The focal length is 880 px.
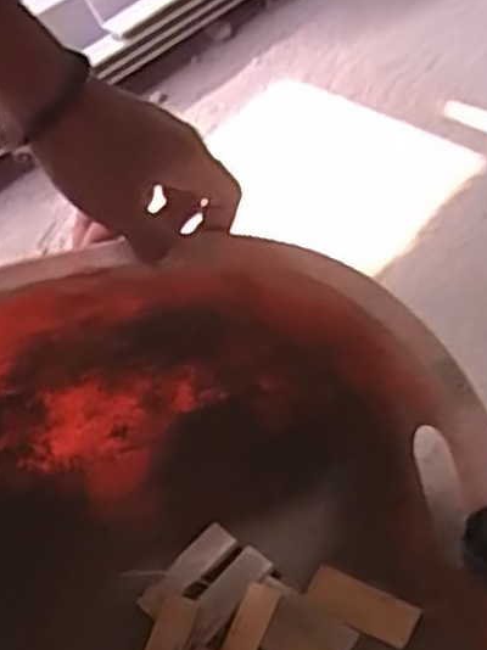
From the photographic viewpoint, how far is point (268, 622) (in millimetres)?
527

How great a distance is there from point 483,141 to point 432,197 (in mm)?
66

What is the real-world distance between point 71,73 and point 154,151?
54 millimetres

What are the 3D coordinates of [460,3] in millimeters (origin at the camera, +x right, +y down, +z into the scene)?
(216, -314, 966)

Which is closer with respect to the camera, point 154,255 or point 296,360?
point 154,255

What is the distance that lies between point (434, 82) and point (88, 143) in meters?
0.541

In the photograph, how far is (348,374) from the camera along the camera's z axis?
53.4 centimetres

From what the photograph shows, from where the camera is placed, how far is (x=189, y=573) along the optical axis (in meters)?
0.547

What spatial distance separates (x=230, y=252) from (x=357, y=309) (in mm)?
79

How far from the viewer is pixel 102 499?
588 mm

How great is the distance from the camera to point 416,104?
0.889 metres

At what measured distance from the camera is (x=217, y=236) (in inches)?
20.30

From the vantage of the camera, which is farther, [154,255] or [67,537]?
[67,537]

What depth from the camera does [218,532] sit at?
55.6cm

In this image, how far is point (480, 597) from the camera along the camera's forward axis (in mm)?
503

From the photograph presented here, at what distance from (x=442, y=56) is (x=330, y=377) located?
494 mm

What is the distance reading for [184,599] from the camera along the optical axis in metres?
0.539

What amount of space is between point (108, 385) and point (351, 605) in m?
0.215

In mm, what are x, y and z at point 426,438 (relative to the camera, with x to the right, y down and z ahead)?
(132, 83, 636)

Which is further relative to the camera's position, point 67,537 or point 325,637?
point 67,537

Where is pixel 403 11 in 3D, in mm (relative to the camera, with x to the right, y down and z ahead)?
(162, -311, 979)
